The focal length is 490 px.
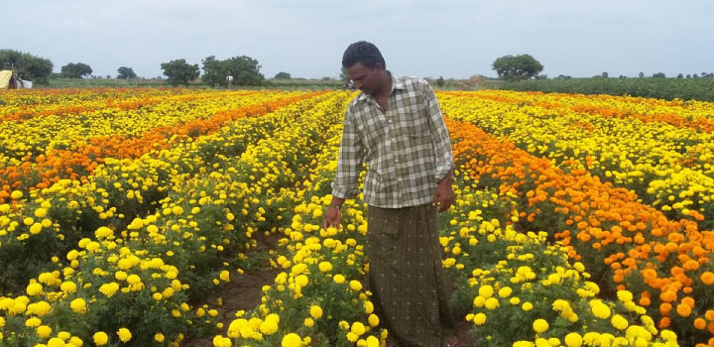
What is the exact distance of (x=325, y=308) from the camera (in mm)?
2877

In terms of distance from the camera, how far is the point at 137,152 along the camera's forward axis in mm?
8086

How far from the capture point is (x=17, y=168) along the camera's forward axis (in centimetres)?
649

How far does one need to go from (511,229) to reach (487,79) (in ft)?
205

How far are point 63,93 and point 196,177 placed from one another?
24.7 m

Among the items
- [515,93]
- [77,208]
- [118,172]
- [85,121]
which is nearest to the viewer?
[77,208]

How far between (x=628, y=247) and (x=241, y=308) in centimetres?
323

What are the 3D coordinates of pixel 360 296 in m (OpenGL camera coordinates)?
(0.02, -0.76, -3.05)

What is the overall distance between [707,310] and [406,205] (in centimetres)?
199

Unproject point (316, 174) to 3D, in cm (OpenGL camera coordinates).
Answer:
(-59, -2, -710)

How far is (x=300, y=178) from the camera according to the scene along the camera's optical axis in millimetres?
8609

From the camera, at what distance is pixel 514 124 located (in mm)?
10938

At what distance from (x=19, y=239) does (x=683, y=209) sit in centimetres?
623

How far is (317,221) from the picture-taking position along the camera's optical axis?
4.27 m

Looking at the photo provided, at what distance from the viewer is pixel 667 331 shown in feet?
7.90

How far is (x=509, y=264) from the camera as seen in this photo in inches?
137

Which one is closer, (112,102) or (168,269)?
(168,269)

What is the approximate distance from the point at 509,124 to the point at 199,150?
6634 millimetres

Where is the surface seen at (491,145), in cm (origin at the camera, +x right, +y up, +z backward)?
(208, 43, -757)

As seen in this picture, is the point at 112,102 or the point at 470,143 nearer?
the point at 470,143

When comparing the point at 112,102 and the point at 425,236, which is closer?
the point at 425,236

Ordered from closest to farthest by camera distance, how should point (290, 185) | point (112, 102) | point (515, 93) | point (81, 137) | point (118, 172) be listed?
point (118, 172)
point (290, 185)
point (81, 137)
point (112, 102)
point (515, 93)

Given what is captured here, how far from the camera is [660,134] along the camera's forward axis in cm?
913
